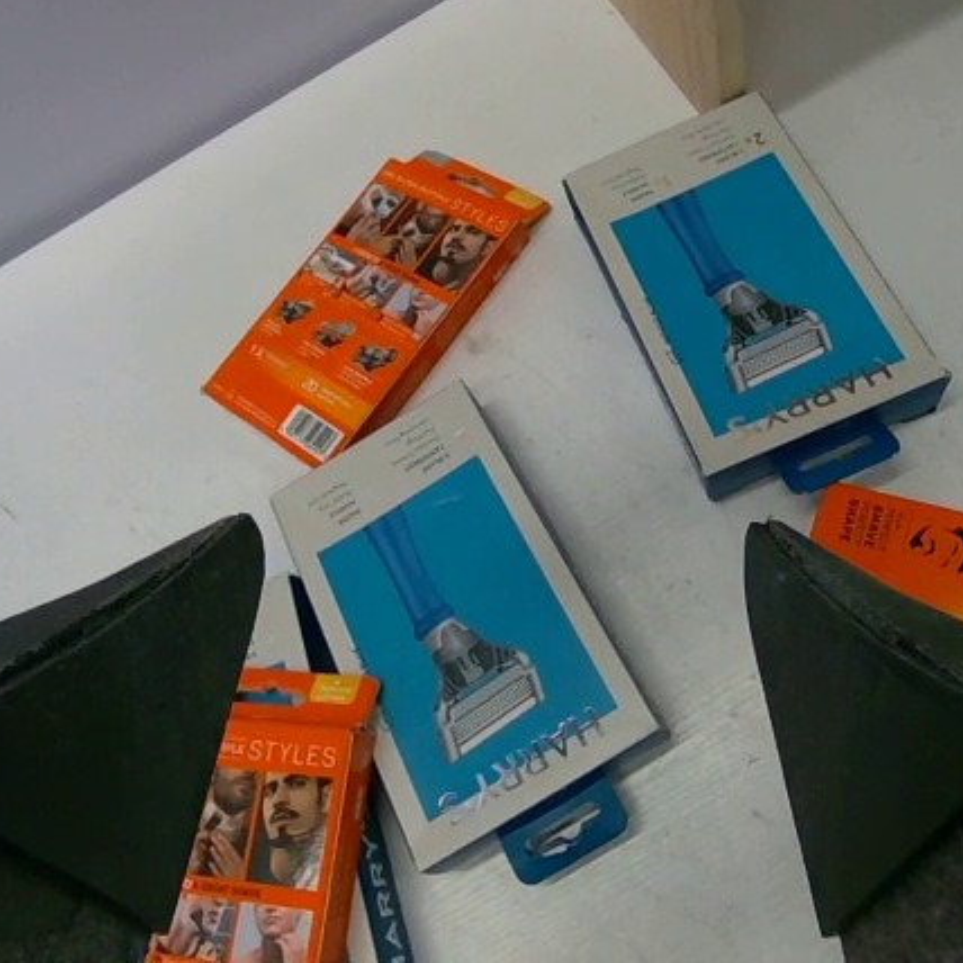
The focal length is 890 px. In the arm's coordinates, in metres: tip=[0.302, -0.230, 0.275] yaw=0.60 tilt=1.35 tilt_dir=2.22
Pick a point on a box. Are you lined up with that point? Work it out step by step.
Box: at (788, 361)
Going straight down, the gripper lands at: (663, 727)
Offset right in the image ≈ 0.065 m
Offset up in the image ≈ 0.154 m
Image right, in the arm's axes = (cos(yaw), sin(yaw)) = (cos(0.60), sin(0.60)) = (0.825, 0.565)
Image up, in the arm's axes = (-sin(yaw), cos(yaw)) = (-0.565, 0.825)
Move = offset right × image right + offset up × image up = 0.065 × (0.825, 0.565) + 0.154 × (-0.565, 0.825) = (-0.033, 0.164) m
Target = tip + move = (0.302, -0.230) + (-0.033, 0.164) = (0.269, -0.066) m
Distance to move = √((-0.033)² + 0.164²) = 0.167 m
Lined up (within 0.02 m)? 0.167 ≥ 0.02, so no
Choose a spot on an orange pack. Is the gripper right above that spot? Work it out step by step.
Orange pack: at (352, 334)
Going straight down, the gripper lands at: (663, 727)
Offset right in the image ≈ -0.154 m
Offset up in the image ≈ 0.203 m
Image right, in the arm's axes = (cos(yaw), sin(yaw)) = (cos(0.60), sin(0.60)) = (0.825, 0.565)
Image up, in the arm's axes = (-sin(yaw), cos(yaw)) = (-0.565, 0.825)
Move = offset right × image right + offset up × image up = -0.154 × (0.825, 0.565) + 0.203 × (-0.565, 0.825) = (-0.242, 0.080) m
Target = tip + move = (0.302, -0.230) + (-0.242, 0.080) = (0.060, -0.150) m
Distance to move = √((-0.242)² + 0.080²) = 0.255 m
Lined up (within 0.02 m)? 0.255 ≥ 0.02, so no
